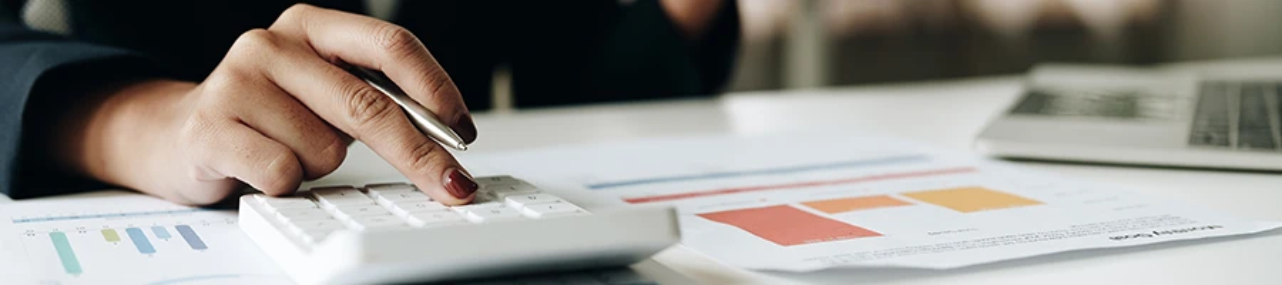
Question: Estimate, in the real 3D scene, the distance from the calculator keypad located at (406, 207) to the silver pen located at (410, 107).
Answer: About 5.8 cm apart.

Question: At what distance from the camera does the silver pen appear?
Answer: 65.7 cm.

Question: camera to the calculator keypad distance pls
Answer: Roughly 61.0 cm from the viewpoint.

